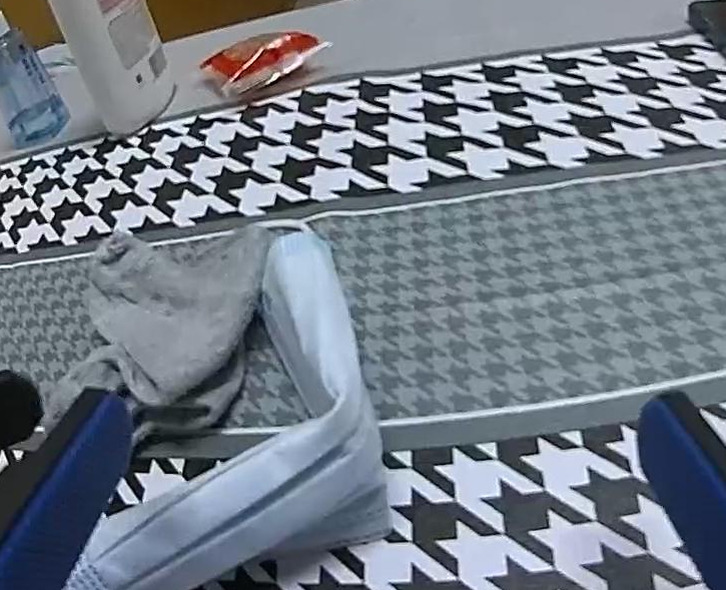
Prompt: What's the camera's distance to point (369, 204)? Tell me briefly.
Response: 26.2 cm or so.

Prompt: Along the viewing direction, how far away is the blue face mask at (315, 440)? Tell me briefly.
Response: It's about 13.3 cm away.

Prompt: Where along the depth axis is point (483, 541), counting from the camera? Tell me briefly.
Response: About 15.0 cm from the camera.

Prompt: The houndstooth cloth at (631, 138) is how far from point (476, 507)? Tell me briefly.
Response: Straight line: 18.2 cm.

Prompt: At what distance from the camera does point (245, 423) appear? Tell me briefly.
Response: Roughly 19.6 cm from the viewpoint.

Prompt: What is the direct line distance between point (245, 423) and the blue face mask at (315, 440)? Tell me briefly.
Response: About 6.9 cm apart.

